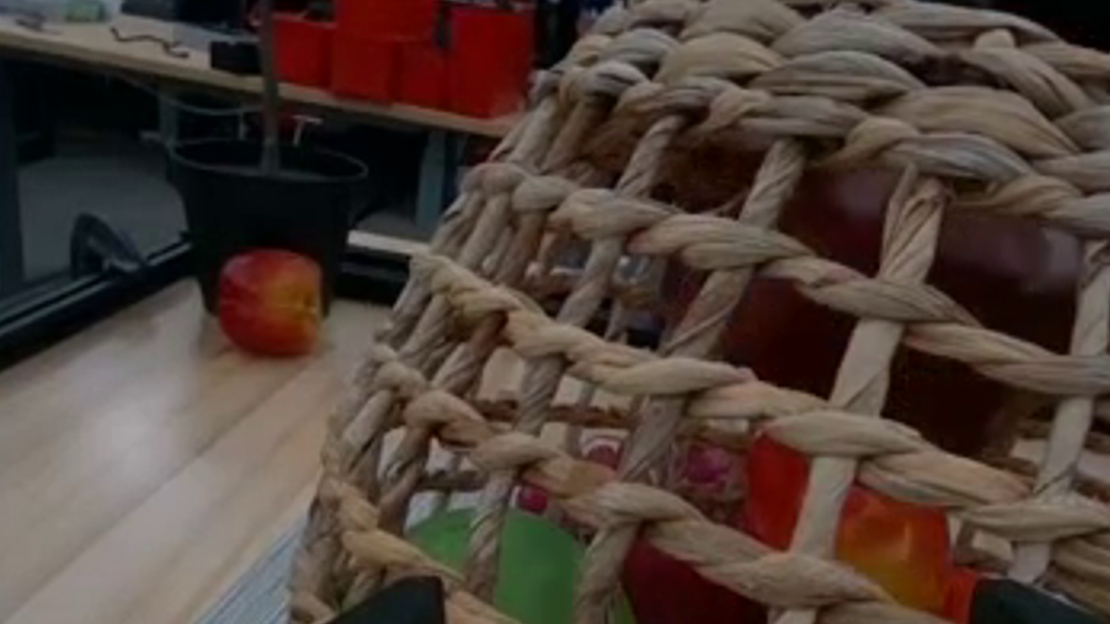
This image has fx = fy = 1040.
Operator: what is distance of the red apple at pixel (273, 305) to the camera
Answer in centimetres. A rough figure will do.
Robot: 62 centimetres
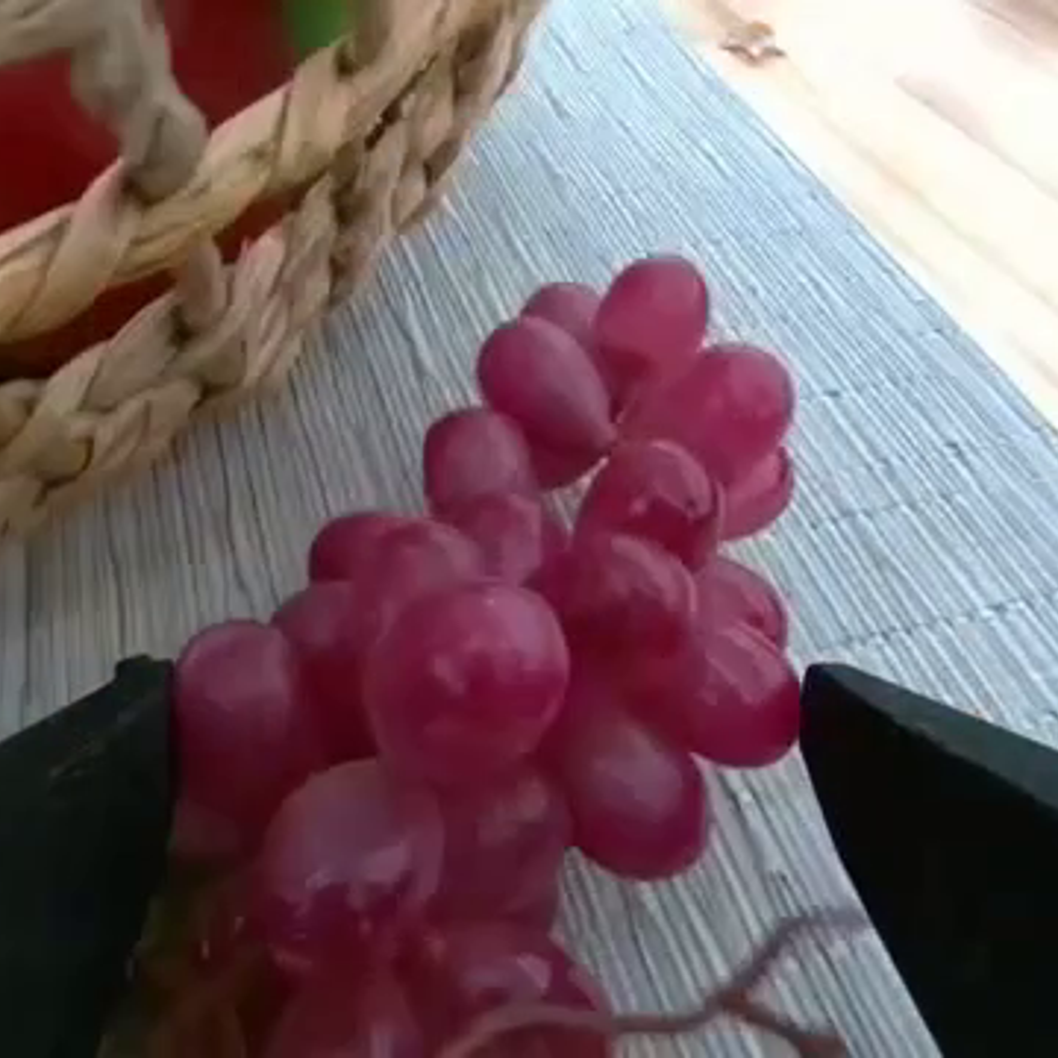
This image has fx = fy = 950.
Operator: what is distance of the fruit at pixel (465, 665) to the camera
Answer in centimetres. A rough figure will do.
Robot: 9 centimetres
